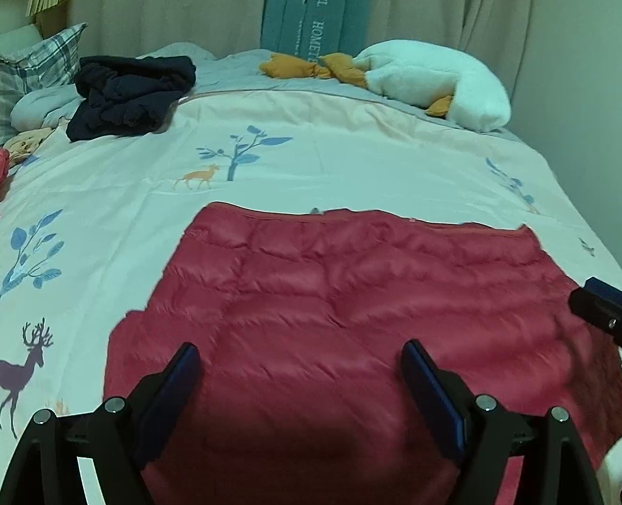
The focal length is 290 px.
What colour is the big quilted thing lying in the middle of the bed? It is a deep red or maroon.
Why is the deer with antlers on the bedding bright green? The antlered deer on the bedding is actually dark purple, not bright green.
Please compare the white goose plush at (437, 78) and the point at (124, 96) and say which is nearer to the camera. the point at (124, 96)
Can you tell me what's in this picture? A quilted, puffy item is spread out on a bed with an animal-and-plant print cover, with black gripper arms in the foreground and a plush toy and dark bundled fabric farther back.
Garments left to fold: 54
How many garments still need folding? There are 54 garments left to fold.
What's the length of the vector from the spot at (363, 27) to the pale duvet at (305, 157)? approx. 103 cm
